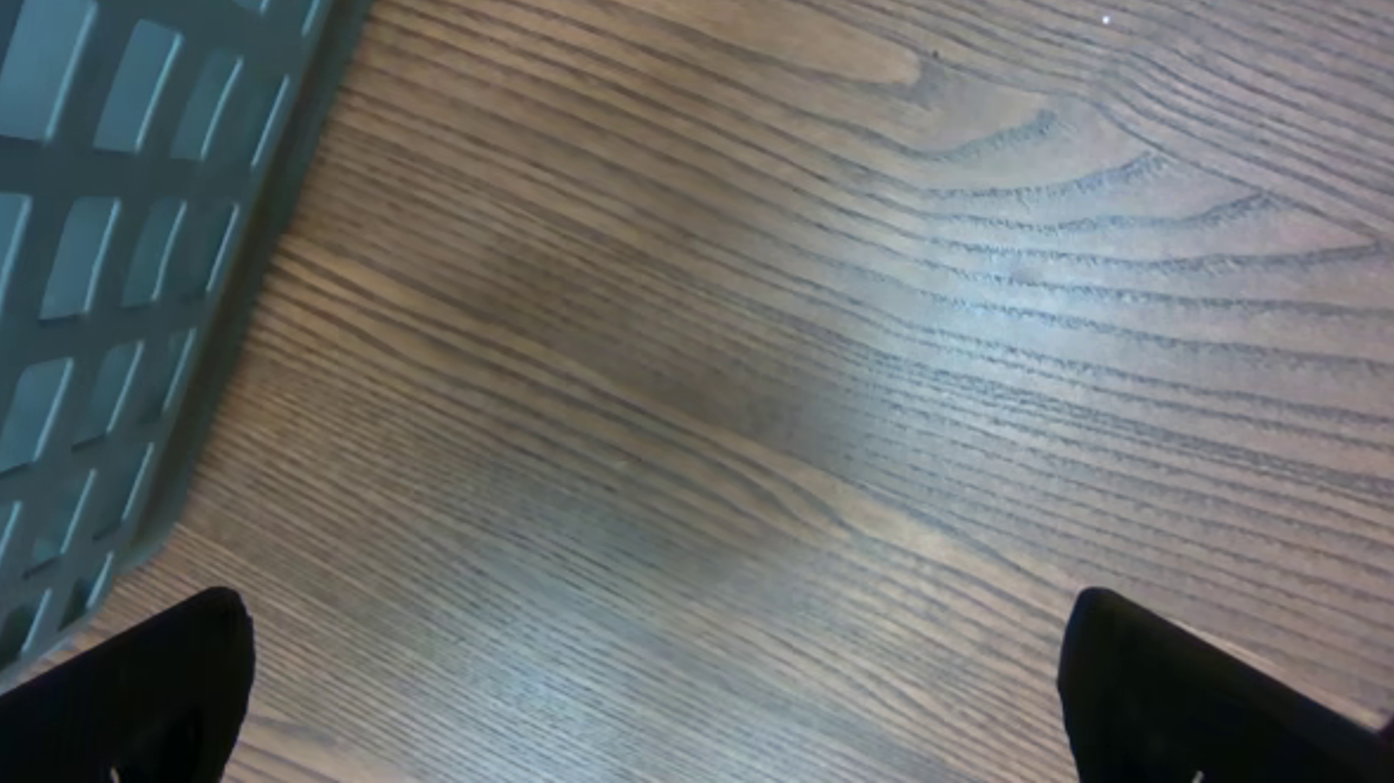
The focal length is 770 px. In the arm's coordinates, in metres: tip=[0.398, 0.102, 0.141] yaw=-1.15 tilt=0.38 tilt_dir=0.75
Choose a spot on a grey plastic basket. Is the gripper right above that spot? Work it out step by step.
Grey plastic basket: at (117, 60)
Spot straight below the gripper: (703, 421)
Error right in the picture ~ -0.106 m
Error up in the picture ~ 0.084 m
Picture right, in the arm's axes = (cos(yaw), sin(yaw)) = (cos(-1.15), sin(-1.15)) = (0.408, -0.913)
Picture up, in the arm's axes = (-sin(yaw), cos(yaw)) = (0.913, 0.408)
Move = error right * picture right + error up * picture up = -0.106 * (0.408, -0.913) + 0.084 * (0.913, 0.408) = (0.033, 0.131) m
New position = tip + move = (0.398, 0.102) + (0.033, 0.131) = (0.431, 0.233) m
Distance to move = sqrt(0.033**2 + 0.131**2) = 0.135 m
Lined up (within 0.02 m)? 0.135 >= 0.02, so no
